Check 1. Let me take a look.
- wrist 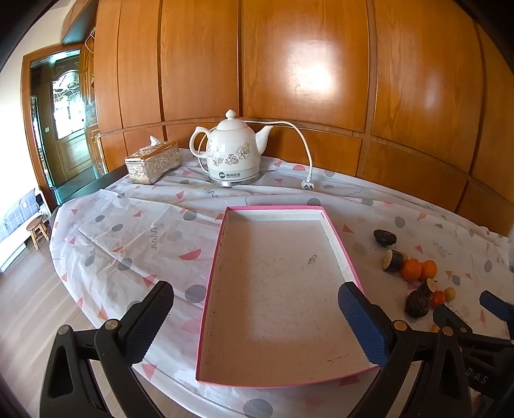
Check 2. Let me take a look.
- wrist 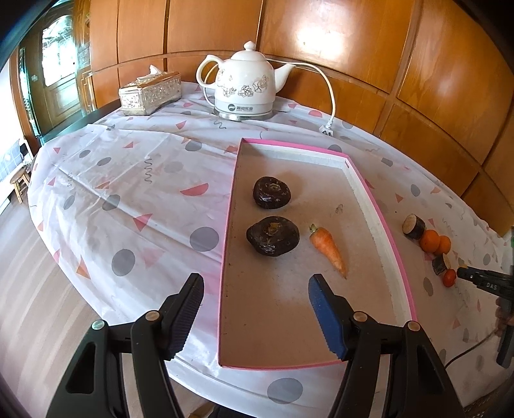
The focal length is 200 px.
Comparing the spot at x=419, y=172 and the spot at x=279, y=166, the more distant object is the spot at x=419, y=172.
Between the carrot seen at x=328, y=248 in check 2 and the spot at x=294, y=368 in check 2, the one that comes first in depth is the spot at x=294, y=368 in check 2.
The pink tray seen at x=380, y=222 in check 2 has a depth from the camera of 21.8 cm.
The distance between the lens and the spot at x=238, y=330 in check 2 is 14.8 cm.
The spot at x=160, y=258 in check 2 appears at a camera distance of 18.1 cm.
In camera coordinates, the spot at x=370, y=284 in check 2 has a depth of 18.6 cm.
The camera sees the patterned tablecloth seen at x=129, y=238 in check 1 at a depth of 34.4 cm.
